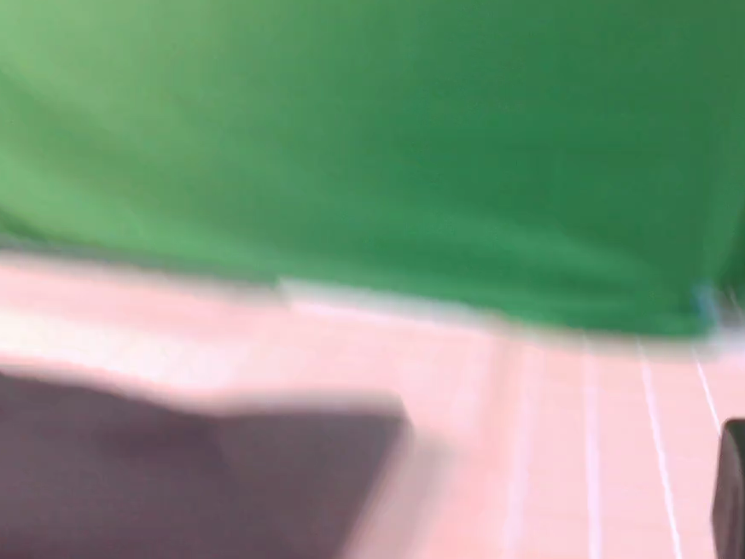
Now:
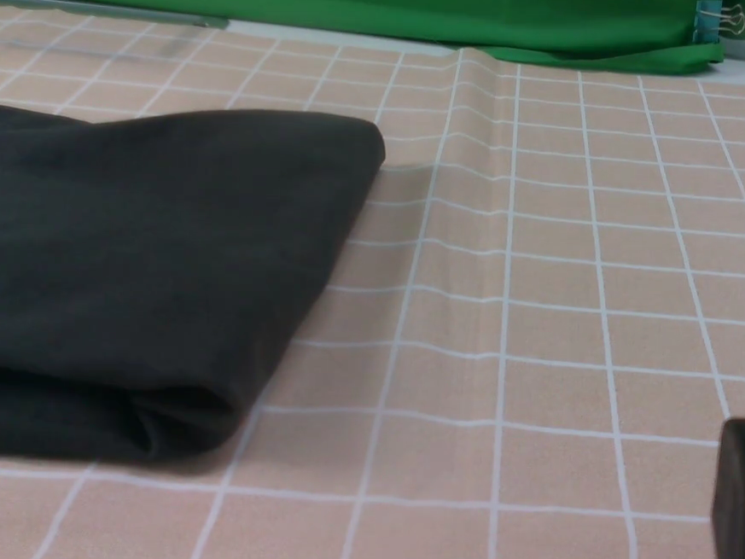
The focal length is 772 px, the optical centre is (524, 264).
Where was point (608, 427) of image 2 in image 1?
out of view
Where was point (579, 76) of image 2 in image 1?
[586, 342]
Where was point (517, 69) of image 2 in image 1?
[530, 336]
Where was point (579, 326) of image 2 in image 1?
out of view
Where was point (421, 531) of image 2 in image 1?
out of view
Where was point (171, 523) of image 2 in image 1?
out of view
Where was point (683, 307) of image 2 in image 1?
out of view
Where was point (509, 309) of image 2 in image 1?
out of view
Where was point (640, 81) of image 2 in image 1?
[641, 348]
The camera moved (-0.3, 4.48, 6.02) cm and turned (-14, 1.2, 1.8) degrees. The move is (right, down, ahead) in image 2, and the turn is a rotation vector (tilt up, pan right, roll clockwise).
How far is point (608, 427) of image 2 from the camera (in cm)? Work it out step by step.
Same point in image 1: out of view, so can't triangulate
Estimated depth ≈ 28.3 cm
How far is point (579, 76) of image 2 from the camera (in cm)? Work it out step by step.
Same point in image 1: (586, 342)
Lens distortion: small
Corrected for the turn = (586, 342) rotated by (14, -1.2, -1.8) degrees = (569, 151)
Shift in y = 151 - 76 = 75 px
Pixels from centre = 151 - 264 = -113 px
Depth = (focal length * move down - pixels from centre * move ahead) / shift = (772 * 4.48 - (-113) * 6.02) / 75 = (3458.56 - (-680.26)) / 75 = 4138.82 / 75 = 55.2 cm
